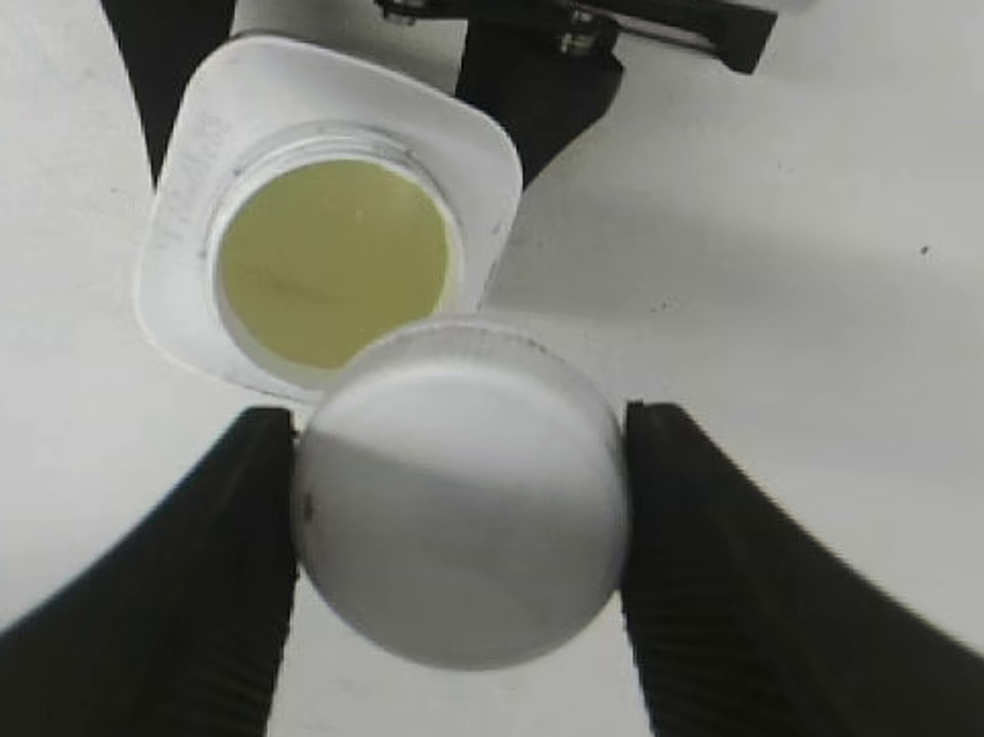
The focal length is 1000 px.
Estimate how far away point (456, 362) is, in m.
0.11
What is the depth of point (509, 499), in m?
0.11
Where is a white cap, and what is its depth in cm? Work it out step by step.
Location: (462, 493)
Edge pixels: (461, 327), (461, 670)
Size in pixels = 670 - 327 = 343 px
True size ~ 3.9 cm
Distance = focal length * true size / size in pixels = 1000 * 3.9 / 343 = 11.4 cm
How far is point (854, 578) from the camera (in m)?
0.08
